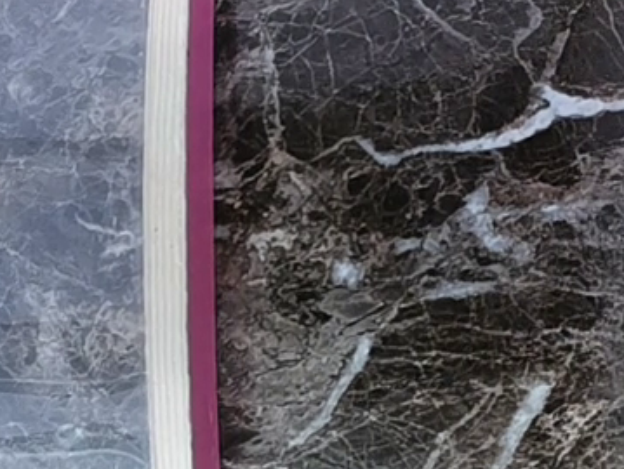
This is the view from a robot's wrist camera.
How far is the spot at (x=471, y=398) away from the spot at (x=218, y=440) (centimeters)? 7.8 centimeters
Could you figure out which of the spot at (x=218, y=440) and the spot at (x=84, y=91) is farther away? the spot at (x=84, y=91)
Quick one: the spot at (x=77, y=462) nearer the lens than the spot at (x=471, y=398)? no
